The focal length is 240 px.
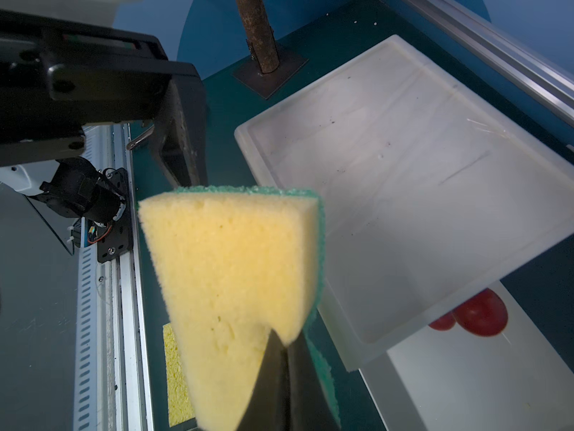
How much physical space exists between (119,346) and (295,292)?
0.47 metres

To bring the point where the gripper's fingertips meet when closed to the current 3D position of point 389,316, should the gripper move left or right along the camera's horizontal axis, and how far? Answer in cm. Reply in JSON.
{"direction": "right", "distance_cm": 6.6}

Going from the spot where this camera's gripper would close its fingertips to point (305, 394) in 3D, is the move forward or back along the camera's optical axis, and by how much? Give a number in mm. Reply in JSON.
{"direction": "back", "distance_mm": 33}

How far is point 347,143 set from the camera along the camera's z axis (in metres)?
0.21

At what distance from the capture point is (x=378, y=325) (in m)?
0.15

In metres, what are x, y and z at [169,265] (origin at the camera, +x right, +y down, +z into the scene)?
(-0.046, 0.018, 0.094)

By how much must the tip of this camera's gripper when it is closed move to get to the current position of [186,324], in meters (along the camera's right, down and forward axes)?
(-0.040, -0.004, 0.002)

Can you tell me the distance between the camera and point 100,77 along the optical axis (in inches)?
4.34

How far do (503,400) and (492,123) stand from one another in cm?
29.7

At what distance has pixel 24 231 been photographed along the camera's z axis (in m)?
0.55

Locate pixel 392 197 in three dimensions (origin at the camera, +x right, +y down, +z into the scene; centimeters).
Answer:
(7.9, -1.3, 18.2)

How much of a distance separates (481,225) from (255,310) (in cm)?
16.1

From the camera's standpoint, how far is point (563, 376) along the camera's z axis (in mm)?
291

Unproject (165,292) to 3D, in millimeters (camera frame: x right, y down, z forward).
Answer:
(-51, 29, 100)

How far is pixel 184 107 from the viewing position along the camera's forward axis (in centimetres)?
13.6

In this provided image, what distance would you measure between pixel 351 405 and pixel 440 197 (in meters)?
0.28

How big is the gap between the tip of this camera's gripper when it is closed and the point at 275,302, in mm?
24

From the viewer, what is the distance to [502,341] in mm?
312

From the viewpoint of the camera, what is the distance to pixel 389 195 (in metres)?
0.18

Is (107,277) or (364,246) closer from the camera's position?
(364,246)

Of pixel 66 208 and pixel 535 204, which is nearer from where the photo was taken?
pixel 535 204

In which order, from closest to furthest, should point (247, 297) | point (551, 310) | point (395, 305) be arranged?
point (247, 297), point (395, 305), point (551, 310)

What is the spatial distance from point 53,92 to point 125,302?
17.04 inches

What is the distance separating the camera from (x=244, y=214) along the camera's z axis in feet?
0.26

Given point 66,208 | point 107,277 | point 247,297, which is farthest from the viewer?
point 107,277

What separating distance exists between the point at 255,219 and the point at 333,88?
197mm

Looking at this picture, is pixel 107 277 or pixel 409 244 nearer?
pixel 409 244
